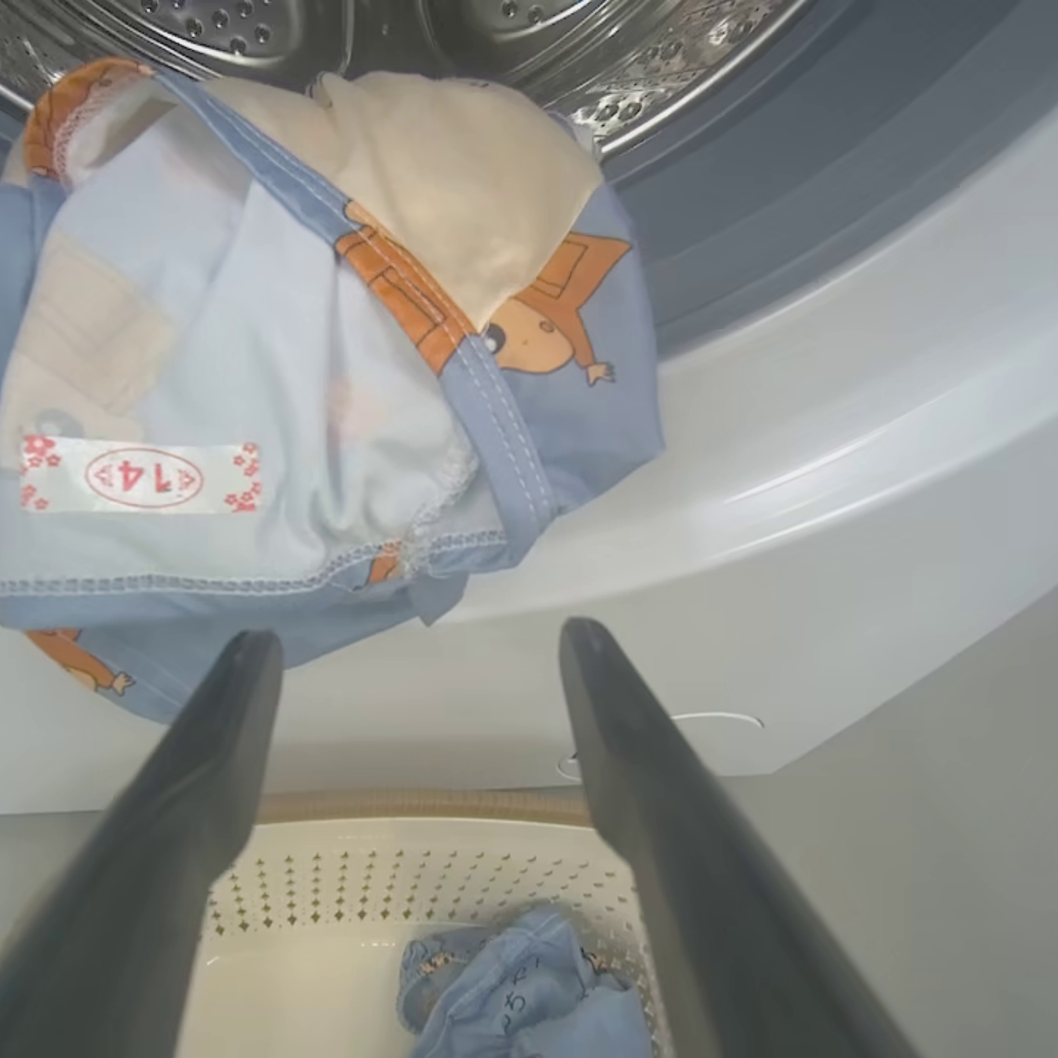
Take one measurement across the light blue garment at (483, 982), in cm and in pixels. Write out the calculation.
Real size ≈ 10.9 cm
Opposite edges: (400, 982), (623, 982)
Apparent size = 623 - 400 = 223 px
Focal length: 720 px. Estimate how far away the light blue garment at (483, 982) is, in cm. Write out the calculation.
Depth = focal length × real size / apparent size = 720 × 10.9 / 223 = 35.2 cm
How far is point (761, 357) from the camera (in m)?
0.20
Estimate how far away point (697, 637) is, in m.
0.28
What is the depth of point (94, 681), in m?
0.21
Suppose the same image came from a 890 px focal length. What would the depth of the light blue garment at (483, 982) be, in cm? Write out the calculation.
Depth = focal length × real size / apparent size = 890 × 10.9 / 223 = 43.5 cm
